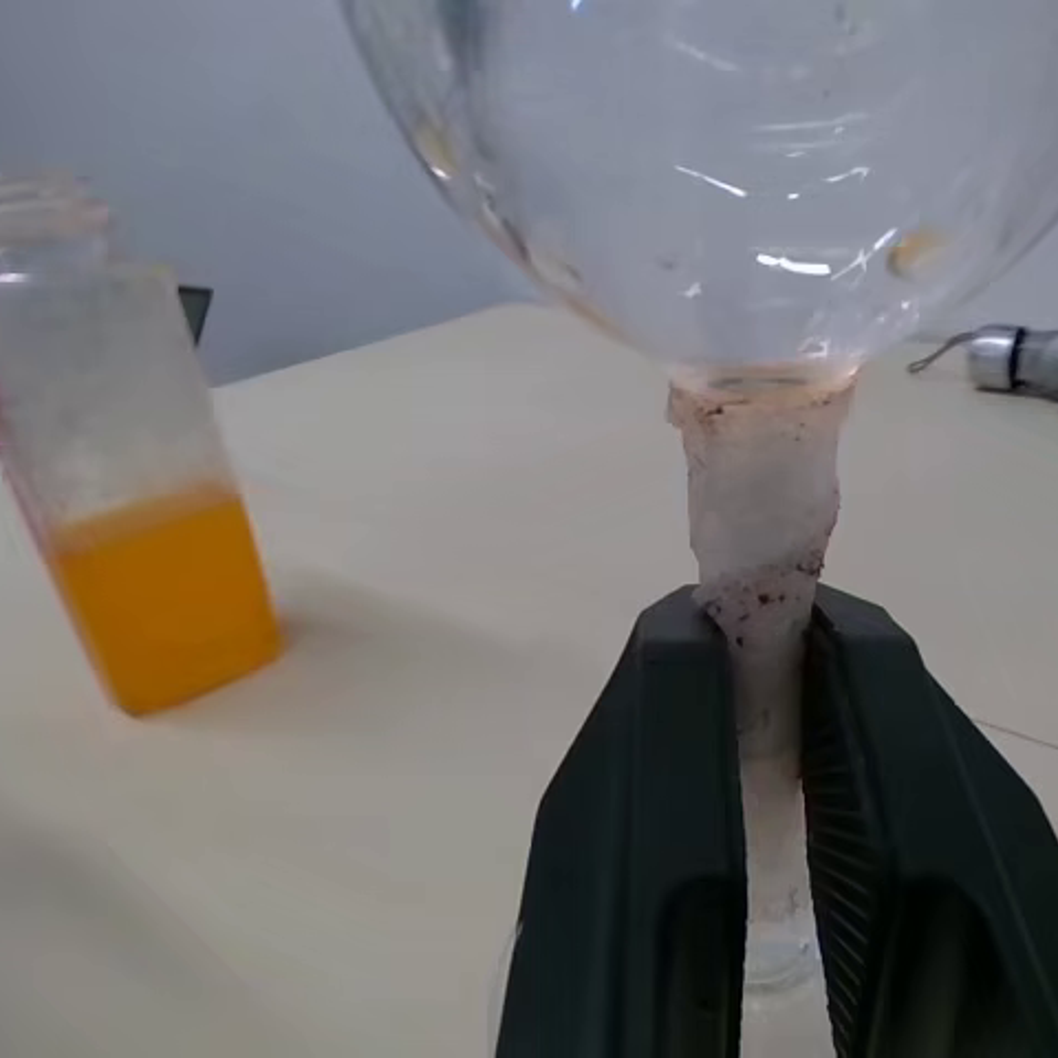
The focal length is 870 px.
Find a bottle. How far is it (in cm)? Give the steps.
Position in the image: (87, 384)
Edges: (23, 180), (185, 700)
Apparent size = √((185 − 23)² + (700 − 180)²) = 545 px
Physical size ≈ 17.0 cm
Depth = focal length × physical size / apparent size = 870 × 17.0 / 545 = 27.1 cm
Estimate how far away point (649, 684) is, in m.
0.074
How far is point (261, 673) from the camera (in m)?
0.304
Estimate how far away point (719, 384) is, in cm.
7.9
